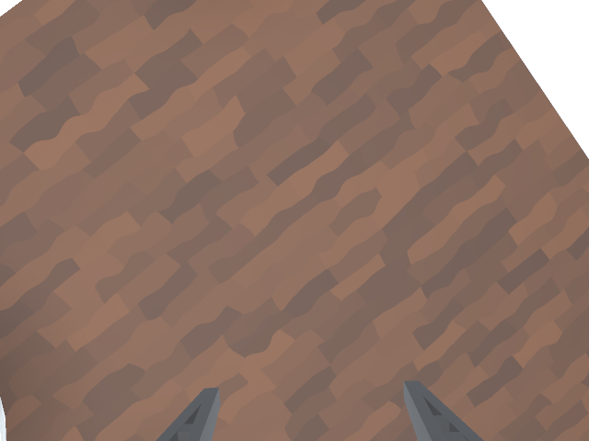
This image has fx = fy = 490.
- tool tip to the point at (x=399, y=43), distance please
- About 180 mm.
- What two moves in the plane perpendicular to the gripper's axis would put the TCP in line with the point at (x=490, y=221)?
- Right 94 mm, up 15 mm.
- Forward gap along the gripper's pointing direction between gripper tips and the point at (x=490, y=221)?
- About 139 mm.
- Based on the wrist camera, what up or down move of the end effector aligns it with the point at (x=342, y=153)?
- Up 50 mm.
